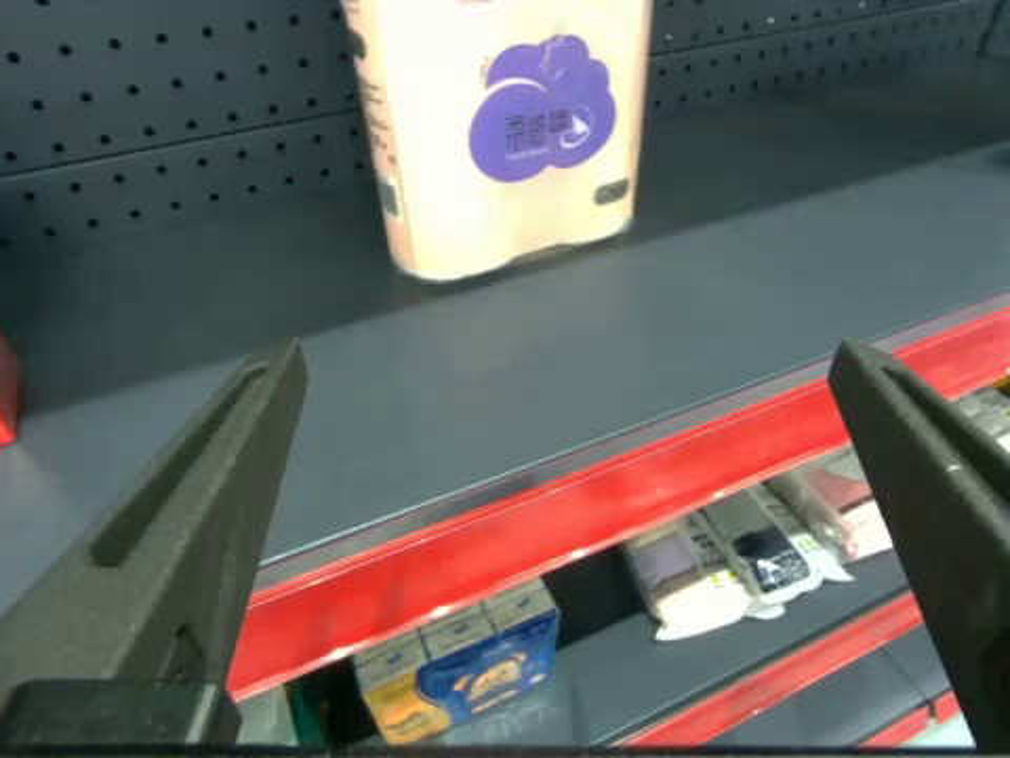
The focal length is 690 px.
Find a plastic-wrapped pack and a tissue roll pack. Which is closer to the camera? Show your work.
Plastic-wrapped pack: at (701, 599), depth ≈ 66.3 cm
Tissue roll pack: at (501, 81), depth ≈ 34.0 cm
Compare the depths: 34.0 < 66.3
Closer to the camera: tissue roll pack
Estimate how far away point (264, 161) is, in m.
0.45
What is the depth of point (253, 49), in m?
0.42
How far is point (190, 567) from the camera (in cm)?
8.3
